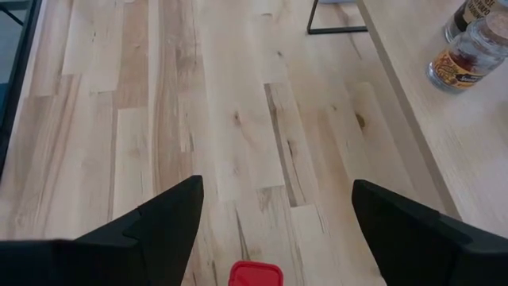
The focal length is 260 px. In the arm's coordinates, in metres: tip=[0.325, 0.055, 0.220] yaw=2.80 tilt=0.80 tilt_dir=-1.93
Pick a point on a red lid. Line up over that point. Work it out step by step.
Red lid: at (252, 273)
Spot straight below the gripper: (259, 240)
Error right in the picture ~ -0.010 m
Error up in the picture ~ -0.035 m
Picture right, in the arm's axes = (cos(yaw), sin(yaw)) = (cos(2.80), sin(2.80)) = (-0.942, 0.335)
Picture up, in the arm's axes = (-sin(yaw), cos(yaw)) = (-0.335, -0.942)
Move = error right * picture right + error up * picture up = -0.010 * (-0.942, 0.335) + (-0.035) * (-0.335, -0.942) = (0.021, 0.030) m
New position = tip + move = (0.325, 0.055) + (0.021, 0.030) = (0.346, 0.085) m
Distance to move = sqrt(0.021**2 + 0.030**2) = 0.037 m
Lined up to begin with (within 0.02 m)? 0.037 >= 0.02, so no
